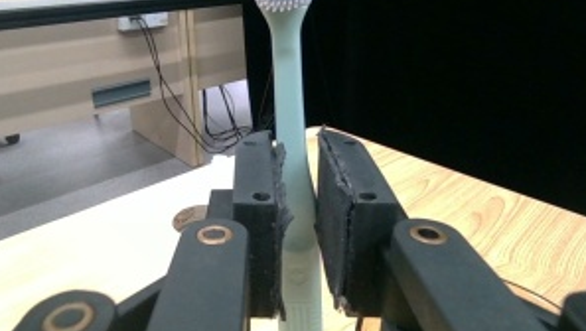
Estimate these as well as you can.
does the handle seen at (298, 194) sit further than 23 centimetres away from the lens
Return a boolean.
False

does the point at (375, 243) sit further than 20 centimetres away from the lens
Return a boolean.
False

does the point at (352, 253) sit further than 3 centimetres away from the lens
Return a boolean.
True

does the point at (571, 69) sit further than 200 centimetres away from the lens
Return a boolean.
False

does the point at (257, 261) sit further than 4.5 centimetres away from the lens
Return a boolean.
True

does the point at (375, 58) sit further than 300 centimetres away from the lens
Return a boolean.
False

